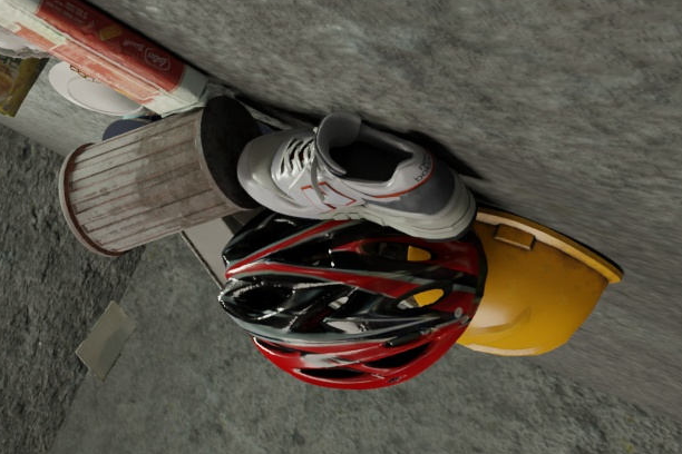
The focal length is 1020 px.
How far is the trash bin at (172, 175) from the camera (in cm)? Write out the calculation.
Opposite edges: (60, 202), (262, 133)
Physical size parallel to the image plane ≈ 23.0 cm
Size in the image = √((262 − 60)² + (202 − 133)²) = 213 px
Distance from the camera = focal length × physical size / size in the image = 1020 × 23.0 / 213 = 110.1 cm
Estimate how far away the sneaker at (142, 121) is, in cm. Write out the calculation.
Opposite edges: (101, 135), (277, 127)
Physical size parallel to the image plane ≈ 21.0 cm
Size in the image = √((277 − 101)² + (135 − 127)²) = 176 px
Distance from the camera = focal length × physical size / size in the image = 1020 × 21.0 / 176 = 121.7 cm
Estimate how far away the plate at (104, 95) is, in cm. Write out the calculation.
Opposite edges: (49, 67), (139, 117)
Physical size parallel to the image plane ≈ 11.6 cm
Size in the image = √((139 − 49)² + (117 − 67)²) = 103 px
Distance from the camera = focal length × physical size / size in the image = 1020 × 11.6 / 103 = 114.9 cm
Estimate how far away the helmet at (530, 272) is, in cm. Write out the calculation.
Opposite edges: (458, 343), (622, 273)
Physical size parallel to the image plane ≈ 18.8 cm
Size in the image = √((622 − 458)² + (343 − 273)²) = 178 px
Distance from the camera = focal length × physical size / size in the image = 1020 × 18.8 / 178 = 107.7 cm
